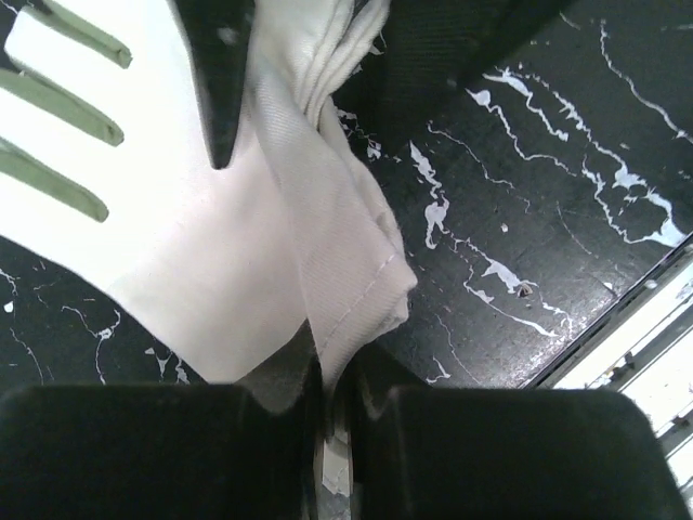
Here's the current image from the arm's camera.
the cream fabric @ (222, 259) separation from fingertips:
7 cm
